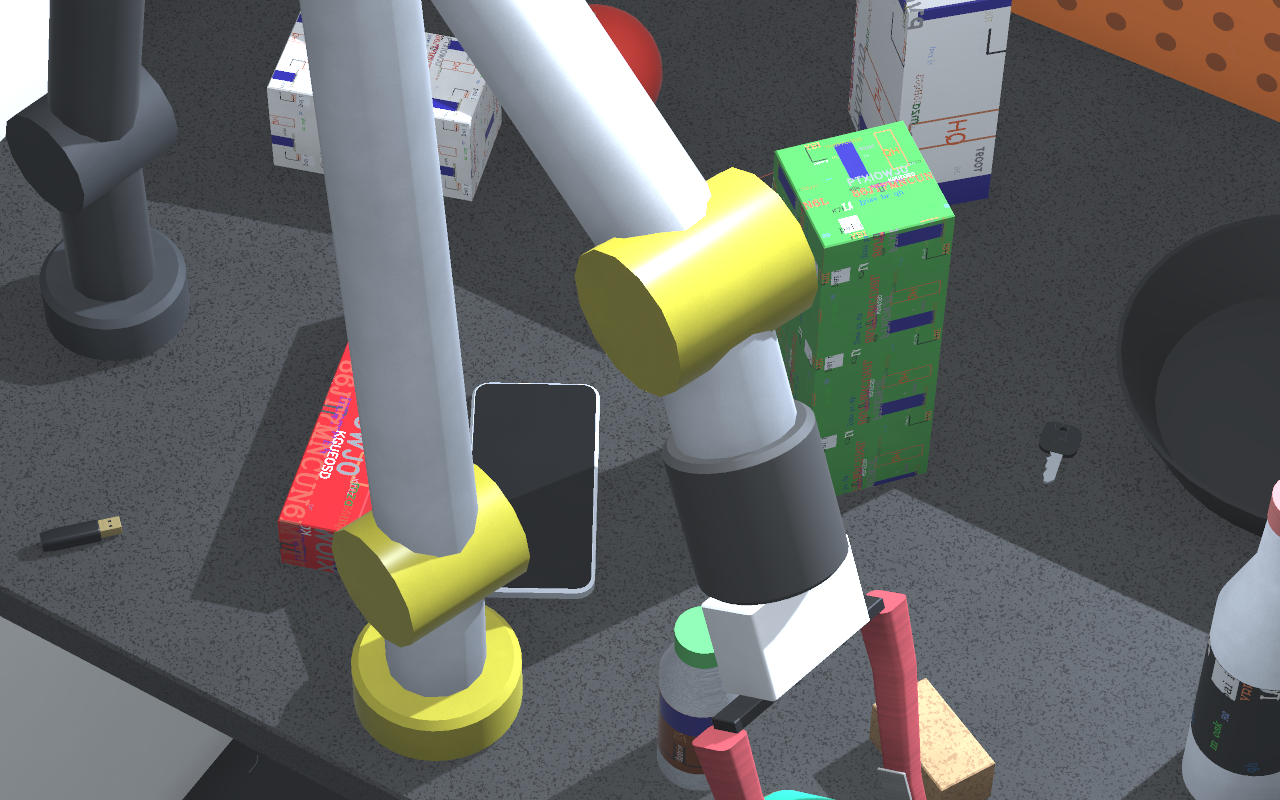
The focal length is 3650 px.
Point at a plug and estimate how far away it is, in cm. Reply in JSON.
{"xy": [79, 534], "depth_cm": 201.1}
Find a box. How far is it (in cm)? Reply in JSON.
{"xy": [868, 299], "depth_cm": 192.6}
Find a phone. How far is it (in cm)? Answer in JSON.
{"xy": [544, 478], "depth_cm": 204.3}
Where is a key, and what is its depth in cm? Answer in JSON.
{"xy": [1058, 446], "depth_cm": 206.9}
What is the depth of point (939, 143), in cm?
215.1
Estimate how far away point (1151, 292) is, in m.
2.099
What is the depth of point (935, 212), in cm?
189.9
